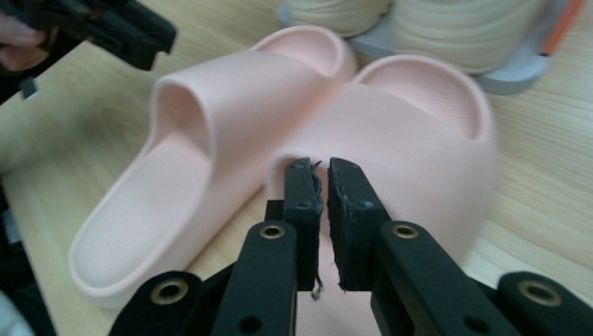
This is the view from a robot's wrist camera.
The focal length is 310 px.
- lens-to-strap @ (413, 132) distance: 14.9 cm.
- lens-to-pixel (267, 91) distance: 18.2 cm.
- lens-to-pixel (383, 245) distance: 7.0 cm.
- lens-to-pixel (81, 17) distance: 18.7 cm.
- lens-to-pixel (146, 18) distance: 23.0 cm.
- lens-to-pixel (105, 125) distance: 31.7 cm.
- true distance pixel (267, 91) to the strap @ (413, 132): 8.6 cm.
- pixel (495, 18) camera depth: 17.6 cm.
